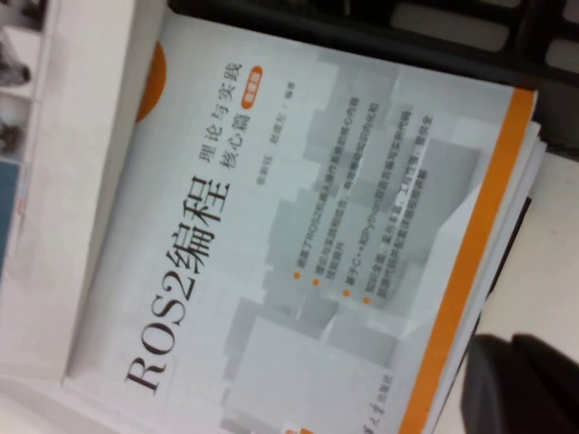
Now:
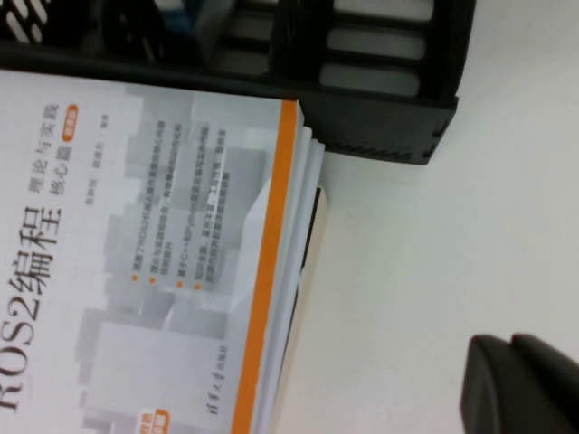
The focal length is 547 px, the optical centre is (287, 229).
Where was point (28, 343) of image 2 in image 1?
[178, 323]
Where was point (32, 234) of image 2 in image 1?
[196, 207]
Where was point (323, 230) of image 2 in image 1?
[518, 246]
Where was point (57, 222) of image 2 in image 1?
[224, 198]
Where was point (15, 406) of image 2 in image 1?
[155, 387]
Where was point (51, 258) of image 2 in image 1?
[212, 236]
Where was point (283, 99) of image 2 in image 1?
[516, 88]
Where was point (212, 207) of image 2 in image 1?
[399, 209]
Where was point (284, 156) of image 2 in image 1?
[503, 161]
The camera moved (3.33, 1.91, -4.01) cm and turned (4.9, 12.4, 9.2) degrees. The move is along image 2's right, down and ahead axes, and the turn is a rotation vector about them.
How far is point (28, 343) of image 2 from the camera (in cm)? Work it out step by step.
Match in image 1: (178, 323)
Lens distortion: small
Corrected for the turn = (178, 323) rotated by (-4.9, -12.4, -9.2) degrees = (66, 408)
Shift in y = 408 - 343 = 65 px
Pixels from centre = 408 - 229 = 179 px
Depth = (focal length × move down - pixels from centre × move ahead) / shift = (547 × 1.91 - 179 × (-4.01)) / 65 = (1044.77 - (-717.79)) / 65 = 1762.56 / 65 = 27.1 cm
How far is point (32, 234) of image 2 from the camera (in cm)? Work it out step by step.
Match in image 1: (196, 207)
Lens distortion: small
Corrected for the turn = (196, 207) rotated by (-4.9, -12.4, -9.2) degrees = (69, 280)
Shift in y = 280 - 234 = 46 px
Pixels from centre = 280 - 229 = 51 px
Depth = (focal length × move down - pixels from centre × move ahead) / shift = (547 × 1.91 - 51 × (-4.01)) / 46 = (1044.77 - (-204.51)) / 46 = 1249.28 / 46 = 27.2 cm
